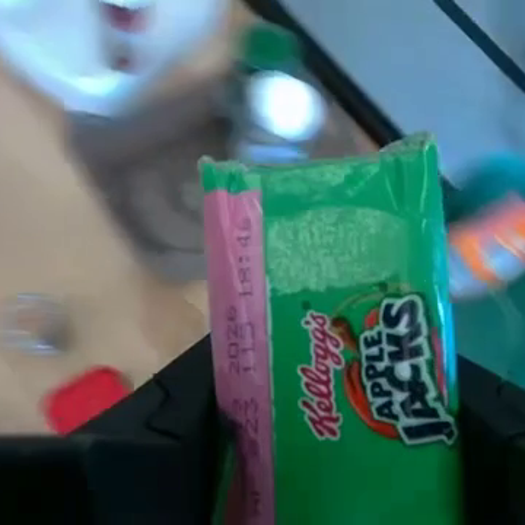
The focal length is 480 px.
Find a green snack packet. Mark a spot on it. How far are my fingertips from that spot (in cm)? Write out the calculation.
Where the fingertips would meet: at (317, 339), depth ≈ 10.9 cm
Green snack packet: at (334, 352), depth ≈ 6.8 cm
Forward = object depth - fingertip depth = 6.8 - 10.9 = -4.1 cm
Right of the fingertips ≈ -0.1 cm
Down from the fingertips ≈ -0.5 cm
Total distance = √(forward² + right² + down²) = √((-4.1)² + (-0.1)² + (-0.5)²) = 4.1 cm
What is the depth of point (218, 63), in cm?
46.4
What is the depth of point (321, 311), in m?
0.07
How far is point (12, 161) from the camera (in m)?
0.40
